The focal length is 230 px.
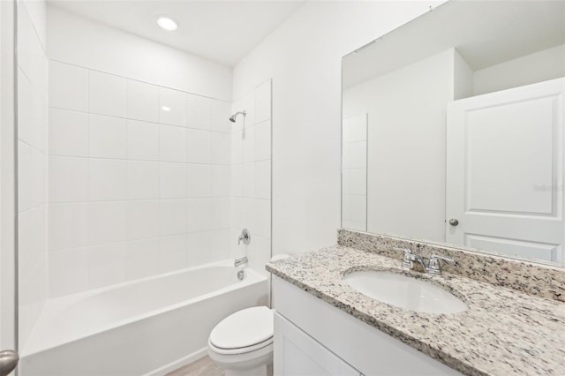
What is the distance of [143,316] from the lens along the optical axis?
1428mm

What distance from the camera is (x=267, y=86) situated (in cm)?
195

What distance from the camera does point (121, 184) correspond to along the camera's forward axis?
1.87 meters

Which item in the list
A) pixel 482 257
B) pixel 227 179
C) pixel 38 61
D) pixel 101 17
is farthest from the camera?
pixel 227 179

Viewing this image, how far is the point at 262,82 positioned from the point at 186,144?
0.91 m

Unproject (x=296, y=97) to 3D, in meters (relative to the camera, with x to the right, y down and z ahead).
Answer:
(0.10, -0.66, 1.68)

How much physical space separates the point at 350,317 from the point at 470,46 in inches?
44.7

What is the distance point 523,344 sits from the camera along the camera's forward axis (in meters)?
0.50

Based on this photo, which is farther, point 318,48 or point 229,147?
point 229,147

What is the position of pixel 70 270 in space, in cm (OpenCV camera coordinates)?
(-155, 60, 168)

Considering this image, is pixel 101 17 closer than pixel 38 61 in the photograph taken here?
No

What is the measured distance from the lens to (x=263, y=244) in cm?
203

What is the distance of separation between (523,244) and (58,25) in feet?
9.44

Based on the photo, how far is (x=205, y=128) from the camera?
7.48ft

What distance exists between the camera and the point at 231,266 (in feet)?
7.51

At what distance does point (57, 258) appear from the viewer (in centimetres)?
163

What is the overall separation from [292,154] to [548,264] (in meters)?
1.34

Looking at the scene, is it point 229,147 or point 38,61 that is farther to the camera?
point 229,147

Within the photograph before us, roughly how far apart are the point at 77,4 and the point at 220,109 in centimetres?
119

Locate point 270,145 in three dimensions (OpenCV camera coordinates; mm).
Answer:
(-100, -358, 1927)

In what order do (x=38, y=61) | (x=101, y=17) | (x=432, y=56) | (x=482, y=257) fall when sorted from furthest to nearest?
(x=101, y=17)
(x=38, y=61)
(x=432, y=56)
(x=482, y=257)

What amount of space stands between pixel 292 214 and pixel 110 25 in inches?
80.0

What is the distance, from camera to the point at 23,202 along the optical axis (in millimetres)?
1087
